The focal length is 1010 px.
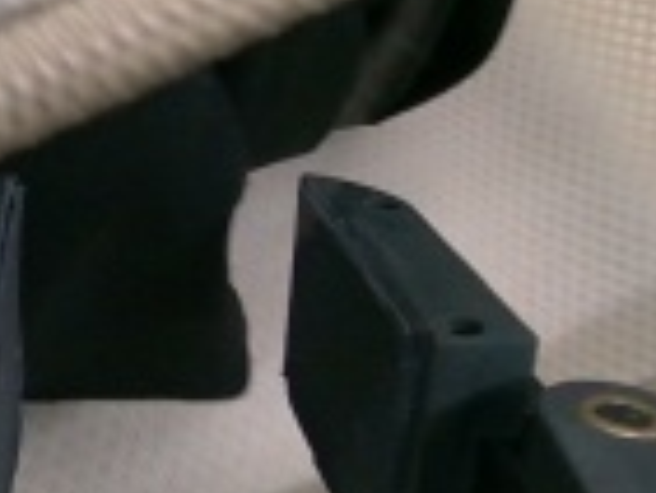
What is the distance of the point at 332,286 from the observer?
0.098m

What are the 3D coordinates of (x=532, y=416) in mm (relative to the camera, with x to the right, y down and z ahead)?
(15, 13, 81)

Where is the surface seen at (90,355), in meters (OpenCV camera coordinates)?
(-0.033, 0.015, 0.136)

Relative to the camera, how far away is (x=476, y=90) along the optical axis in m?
0.258

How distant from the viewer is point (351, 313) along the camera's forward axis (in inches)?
3.69

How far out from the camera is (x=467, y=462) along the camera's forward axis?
84mm

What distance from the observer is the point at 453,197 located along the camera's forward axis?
0.236 m

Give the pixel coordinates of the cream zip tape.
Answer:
[39,72]

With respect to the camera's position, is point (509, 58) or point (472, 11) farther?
point (509, 58)

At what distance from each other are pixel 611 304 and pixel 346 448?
161mm

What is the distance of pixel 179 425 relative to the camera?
0.173 meters

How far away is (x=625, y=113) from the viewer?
0.279 m

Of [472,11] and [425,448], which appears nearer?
[425,448]

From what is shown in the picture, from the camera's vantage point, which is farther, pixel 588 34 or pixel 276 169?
pixel 588 34

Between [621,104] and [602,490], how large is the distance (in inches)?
8.75

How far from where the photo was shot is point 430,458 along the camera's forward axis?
83mm

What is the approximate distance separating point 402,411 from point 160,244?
57 millimetres
